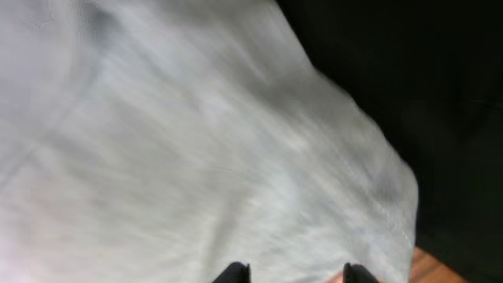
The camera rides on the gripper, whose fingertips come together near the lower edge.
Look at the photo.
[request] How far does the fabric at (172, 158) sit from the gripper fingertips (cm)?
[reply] 8.9 centimeters away.
